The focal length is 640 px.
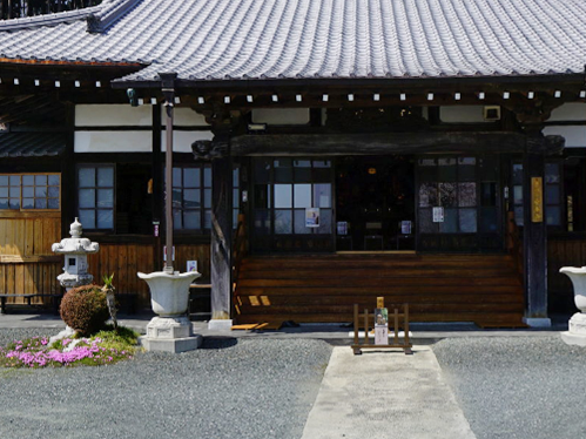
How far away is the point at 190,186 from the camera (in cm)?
1244

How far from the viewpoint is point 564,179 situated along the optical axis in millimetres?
11253

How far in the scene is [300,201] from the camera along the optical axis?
1228cm

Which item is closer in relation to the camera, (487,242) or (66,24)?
(487,242)

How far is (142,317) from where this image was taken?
12.5 meters

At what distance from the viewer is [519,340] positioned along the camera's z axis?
28.9 ft

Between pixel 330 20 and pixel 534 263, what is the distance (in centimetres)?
669

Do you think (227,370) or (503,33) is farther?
(503,33)

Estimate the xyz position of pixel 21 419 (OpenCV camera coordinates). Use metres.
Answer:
(-2.37, 1.81, 6.37)

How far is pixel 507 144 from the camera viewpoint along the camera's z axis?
1006 cm

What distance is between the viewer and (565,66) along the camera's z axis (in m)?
9.17

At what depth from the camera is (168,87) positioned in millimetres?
9677

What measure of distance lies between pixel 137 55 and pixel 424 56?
4962mm

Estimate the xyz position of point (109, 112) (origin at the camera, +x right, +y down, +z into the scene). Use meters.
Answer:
(-3.26, -2.00, 12.69)

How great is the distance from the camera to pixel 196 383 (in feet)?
24.5

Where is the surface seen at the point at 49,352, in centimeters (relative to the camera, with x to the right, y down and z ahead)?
(-306, 174, 912)

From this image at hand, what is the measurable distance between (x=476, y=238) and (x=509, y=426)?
6.74 metres

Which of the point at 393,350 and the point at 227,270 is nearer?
the point at 393,350

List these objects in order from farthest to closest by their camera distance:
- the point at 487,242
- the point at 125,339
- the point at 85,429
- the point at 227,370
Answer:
the point at 487,242
the point at 125,339
the point at 227,370
the point at 85,429

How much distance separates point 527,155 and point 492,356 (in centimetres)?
378

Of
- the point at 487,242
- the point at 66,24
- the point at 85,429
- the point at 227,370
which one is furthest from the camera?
the point at 66,24

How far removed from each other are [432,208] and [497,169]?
4.72ft

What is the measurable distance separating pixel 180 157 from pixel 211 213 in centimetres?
177
